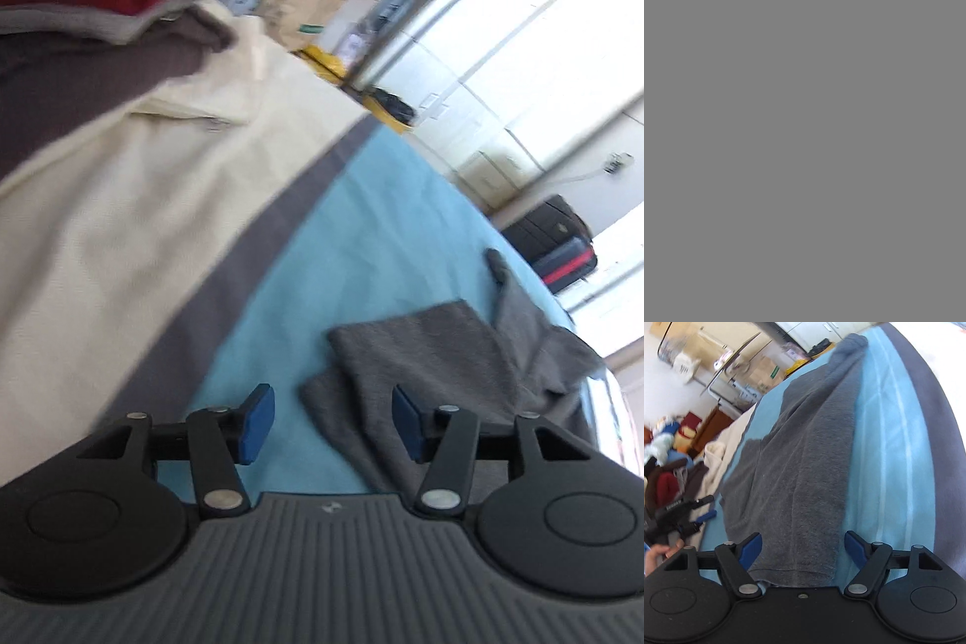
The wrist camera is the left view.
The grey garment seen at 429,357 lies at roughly 219 mm from the camera.
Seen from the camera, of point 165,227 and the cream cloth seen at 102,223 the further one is point 165,227.
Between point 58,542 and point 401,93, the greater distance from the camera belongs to point 401,93.
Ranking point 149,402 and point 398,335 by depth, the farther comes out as point 398,335.
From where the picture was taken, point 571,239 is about 1071 mm away.
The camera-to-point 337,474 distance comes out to 165 mm.
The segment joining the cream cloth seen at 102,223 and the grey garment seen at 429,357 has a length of 195 mm.
